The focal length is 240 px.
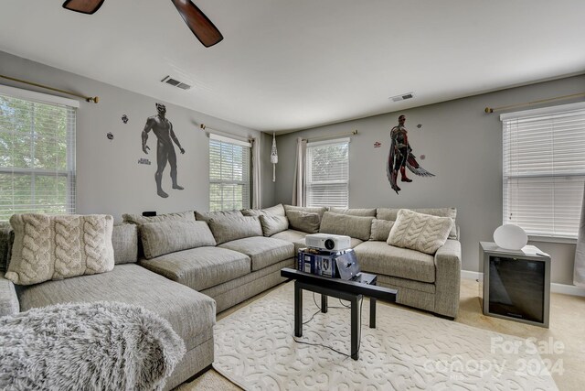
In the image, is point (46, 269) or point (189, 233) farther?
point (189, 233)

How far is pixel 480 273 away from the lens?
287 centimetres

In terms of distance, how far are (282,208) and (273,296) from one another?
180 centimetres

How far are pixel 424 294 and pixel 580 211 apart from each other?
1949mm

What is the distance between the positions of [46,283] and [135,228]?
770mm

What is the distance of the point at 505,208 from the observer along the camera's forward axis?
294cm

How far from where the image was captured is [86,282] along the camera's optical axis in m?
1.64

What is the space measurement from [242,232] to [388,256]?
1759 millimetres

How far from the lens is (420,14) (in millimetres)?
1683

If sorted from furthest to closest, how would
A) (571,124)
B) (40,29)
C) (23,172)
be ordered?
(571,124) > (23,172) > (40,29)

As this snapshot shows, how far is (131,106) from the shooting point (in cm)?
289

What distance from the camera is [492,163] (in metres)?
3.00

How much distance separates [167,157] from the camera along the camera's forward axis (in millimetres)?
3258

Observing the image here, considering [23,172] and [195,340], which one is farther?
[23,172]

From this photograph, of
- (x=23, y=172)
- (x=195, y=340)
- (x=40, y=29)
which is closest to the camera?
(x=195, y=340)

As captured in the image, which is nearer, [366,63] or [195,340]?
[195,340]

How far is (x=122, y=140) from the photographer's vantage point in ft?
9.27

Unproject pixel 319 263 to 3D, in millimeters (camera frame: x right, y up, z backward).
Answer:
(200, -502, -1812)

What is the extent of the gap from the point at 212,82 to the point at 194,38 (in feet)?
2.56

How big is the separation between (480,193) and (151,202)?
13.6ft

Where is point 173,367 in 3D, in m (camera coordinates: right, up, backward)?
(-0.51, -0.74, -1.05)

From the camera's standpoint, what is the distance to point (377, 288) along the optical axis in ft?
5.10

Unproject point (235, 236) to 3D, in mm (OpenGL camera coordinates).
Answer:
(-712, -513, -3045)
